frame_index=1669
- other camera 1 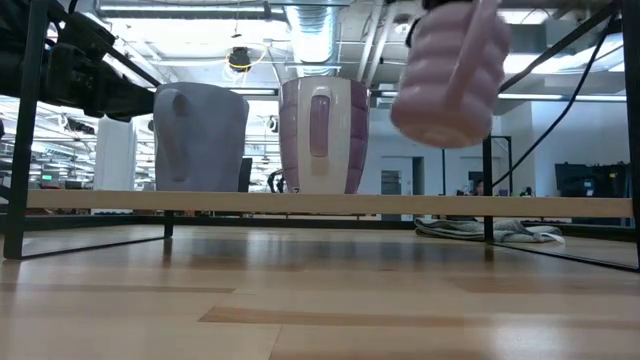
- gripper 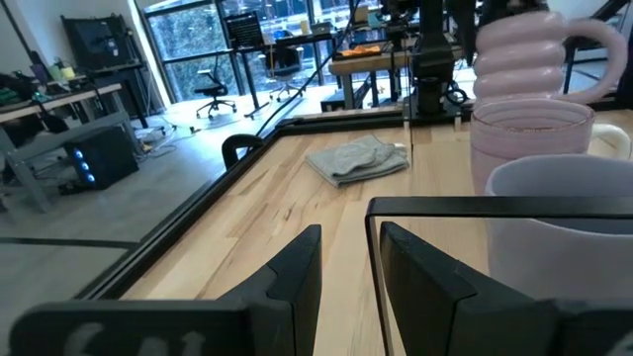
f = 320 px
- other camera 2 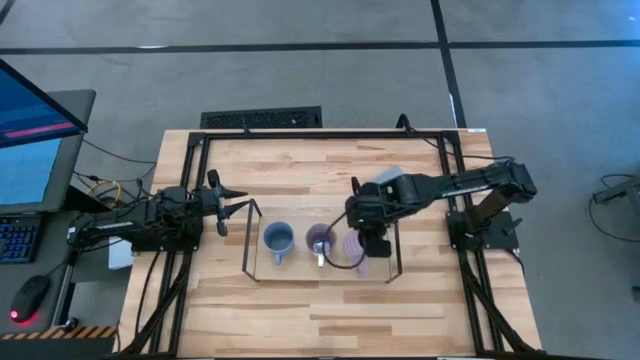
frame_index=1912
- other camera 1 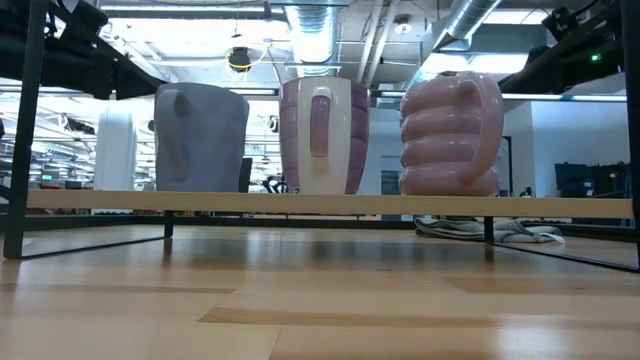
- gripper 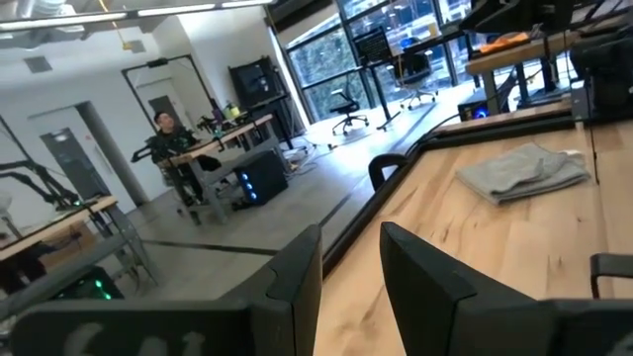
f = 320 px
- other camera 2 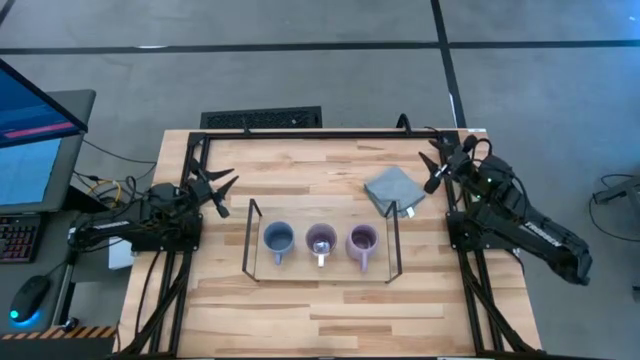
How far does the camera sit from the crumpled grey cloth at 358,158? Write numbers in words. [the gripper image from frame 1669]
fifty-seven centimetres

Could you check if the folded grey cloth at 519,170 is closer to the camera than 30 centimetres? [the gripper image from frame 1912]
no

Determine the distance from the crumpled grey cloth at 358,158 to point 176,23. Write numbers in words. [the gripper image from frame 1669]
five hundred eighty centimetres

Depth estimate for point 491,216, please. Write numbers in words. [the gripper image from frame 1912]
forty-seven centimetres

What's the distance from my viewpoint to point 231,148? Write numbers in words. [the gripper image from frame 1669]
seventy-four centimetres

